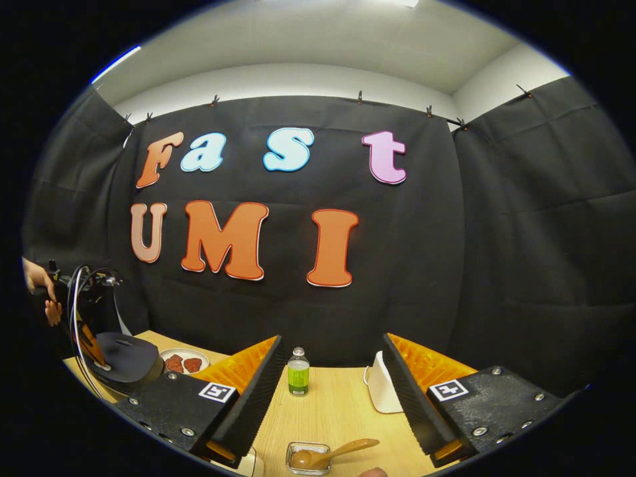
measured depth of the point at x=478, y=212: 76.3 cm
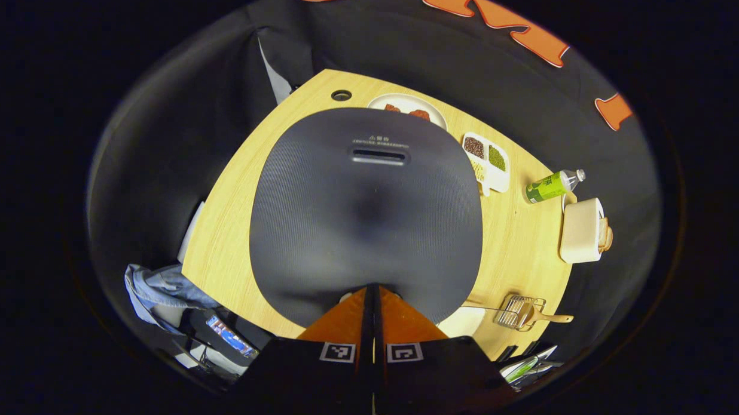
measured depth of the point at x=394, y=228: 14.9 cm
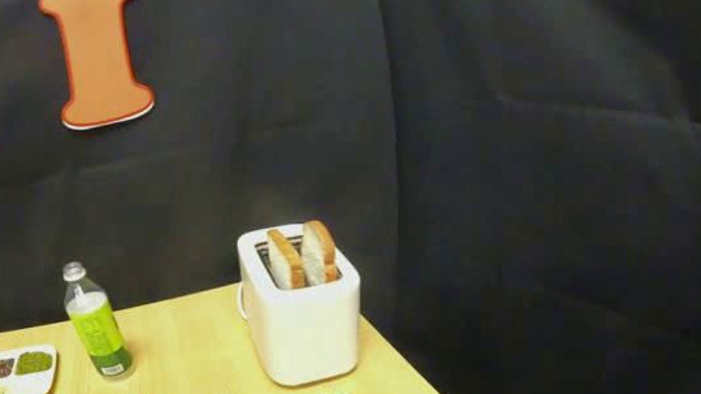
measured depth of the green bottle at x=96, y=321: 44.1 cm
